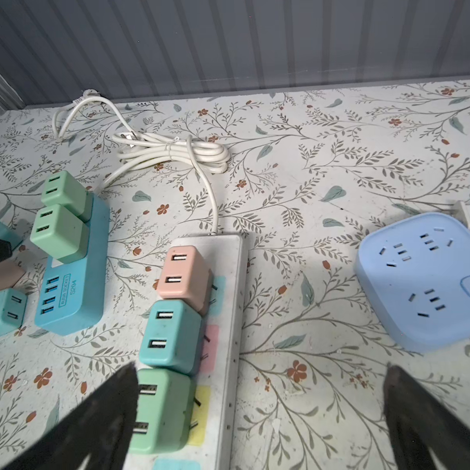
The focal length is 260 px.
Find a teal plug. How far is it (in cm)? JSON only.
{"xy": [174, 322], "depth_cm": 18.2}
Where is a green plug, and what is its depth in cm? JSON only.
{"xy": [64, 191], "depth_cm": 28.4}
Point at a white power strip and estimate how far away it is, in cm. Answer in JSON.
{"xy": [205, 454], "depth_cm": 17.7}
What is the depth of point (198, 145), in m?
0.362
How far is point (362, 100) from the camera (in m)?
0.393
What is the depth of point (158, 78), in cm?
51.9
